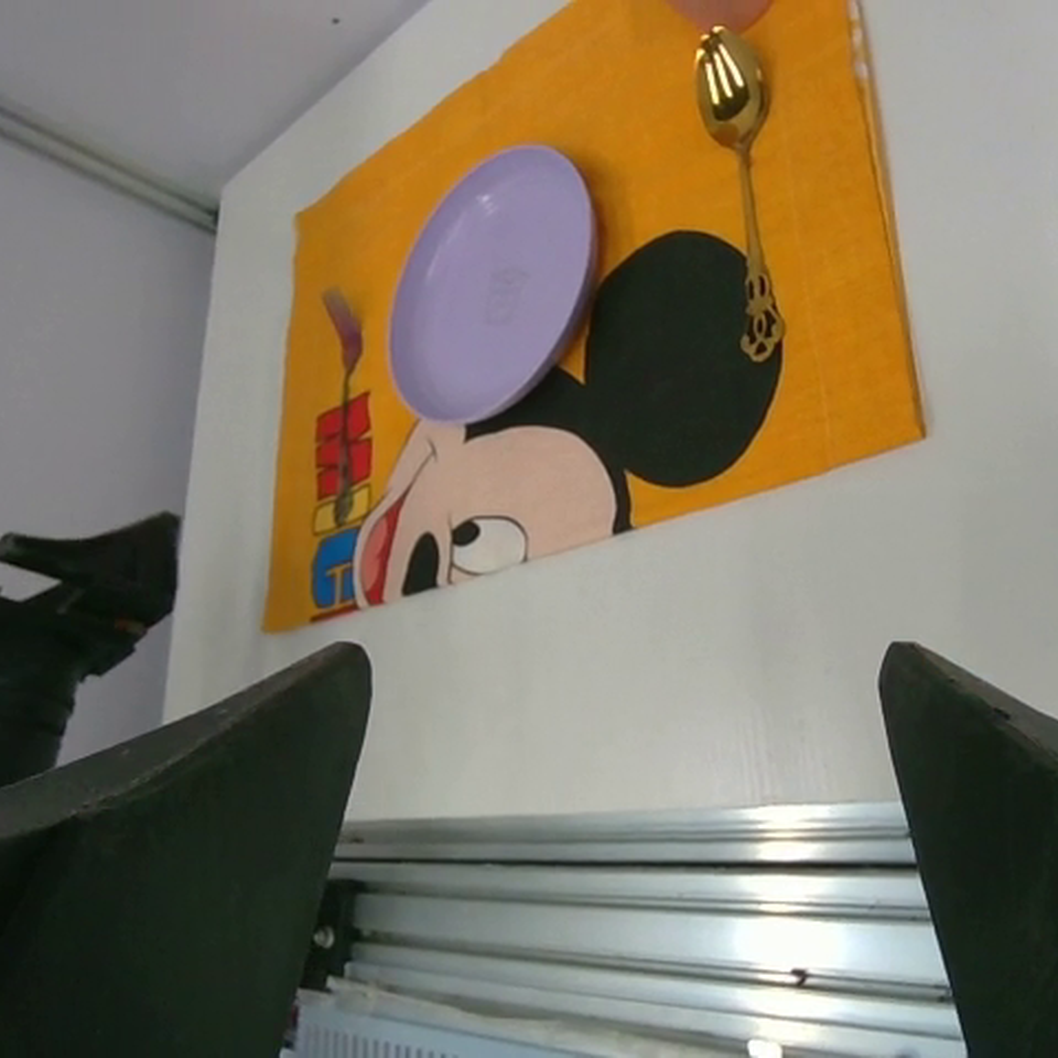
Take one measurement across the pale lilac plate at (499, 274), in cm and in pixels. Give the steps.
Real size ≈ 19.4 cm
Edges: (430, 418), (561, 155)
Size in pixels = √((561 − 430)² + (418 − 155)²) = 294 px
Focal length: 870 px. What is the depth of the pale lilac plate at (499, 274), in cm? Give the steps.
Distance = focal length × real size / size in pixels = 870 × 19.4 / 294 = 57.4 cm
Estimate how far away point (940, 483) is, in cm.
38.2
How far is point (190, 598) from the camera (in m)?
0.821
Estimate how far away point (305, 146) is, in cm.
86.6
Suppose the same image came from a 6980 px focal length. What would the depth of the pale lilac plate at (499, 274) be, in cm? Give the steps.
Distance = focal length × real size / size in pixels = 6980 × 19.4 / 294 = 460.6 cm
